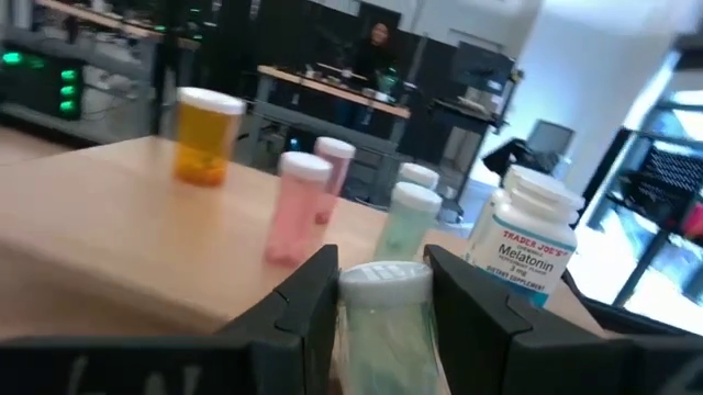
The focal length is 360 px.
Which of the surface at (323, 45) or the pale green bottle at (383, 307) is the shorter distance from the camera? the pale green bottle at (383, 307)
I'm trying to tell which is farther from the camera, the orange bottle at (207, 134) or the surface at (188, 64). the surface at (188, 64)
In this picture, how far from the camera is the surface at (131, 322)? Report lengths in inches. about 7.3 in
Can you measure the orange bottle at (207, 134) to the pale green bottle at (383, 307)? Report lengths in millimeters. about 224 mm
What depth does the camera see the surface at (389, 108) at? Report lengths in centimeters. about 294.6 cm
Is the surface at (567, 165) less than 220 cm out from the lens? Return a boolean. false
